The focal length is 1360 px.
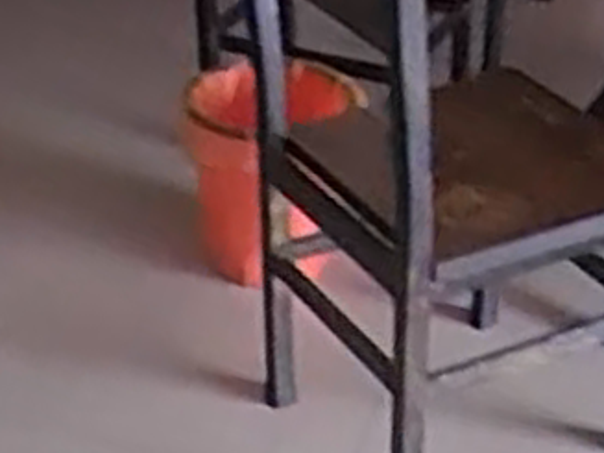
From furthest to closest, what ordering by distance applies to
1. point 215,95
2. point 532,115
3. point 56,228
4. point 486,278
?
point 56,228 > point 215,95 > point 532,115 > point 486,278

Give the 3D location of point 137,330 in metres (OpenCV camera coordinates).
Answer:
(-0.240, 0.152, 2.061)

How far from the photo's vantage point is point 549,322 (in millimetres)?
1794

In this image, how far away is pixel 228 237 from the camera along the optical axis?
200.2cm

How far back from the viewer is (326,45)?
6.897 feet

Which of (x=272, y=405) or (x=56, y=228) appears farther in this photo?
(x=56, y=228)

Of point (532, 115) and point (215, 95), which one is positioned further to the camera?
point (215, 95)

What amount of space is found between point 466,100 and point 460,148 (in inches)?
4.32

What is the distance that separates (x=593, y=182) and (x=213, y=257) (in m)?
0.683

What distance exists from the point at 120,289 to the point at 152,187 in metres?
0.230

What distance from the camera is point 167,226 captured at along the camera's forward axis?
7.075ft

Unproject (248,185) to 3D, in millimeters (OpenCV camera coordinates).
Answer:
(-74, -58, 1957)

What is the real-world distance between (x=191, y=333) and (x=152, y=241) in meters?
0.216

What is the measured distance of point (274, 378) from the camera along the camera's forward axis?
1.779m

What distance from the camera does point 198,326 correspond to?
1997 mm

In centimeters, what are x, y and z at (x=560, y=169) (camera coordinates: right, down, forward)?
(30.2, -6.7, 157.0)

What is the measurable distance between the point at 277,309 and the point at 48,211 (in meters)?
0.698

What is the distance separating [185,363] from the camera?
6.356 feet

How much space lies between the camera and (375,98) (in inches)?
80.10

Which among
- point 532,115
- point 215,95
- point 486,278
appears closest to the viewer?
point 486,278

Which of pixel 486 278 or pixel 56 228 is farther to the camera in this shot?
pixel 56 228

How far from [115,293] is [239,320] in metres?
0.250

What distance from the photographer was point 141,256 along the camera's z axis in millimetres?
2130
